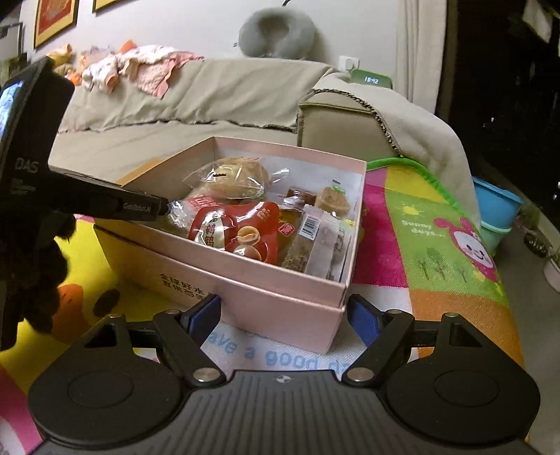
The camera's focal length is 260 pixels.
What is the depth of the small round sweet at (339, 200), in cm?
27.6
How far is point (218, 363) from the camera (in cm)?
15.1
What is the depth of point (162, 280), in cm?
17.1
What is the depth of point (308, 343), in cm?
15.8
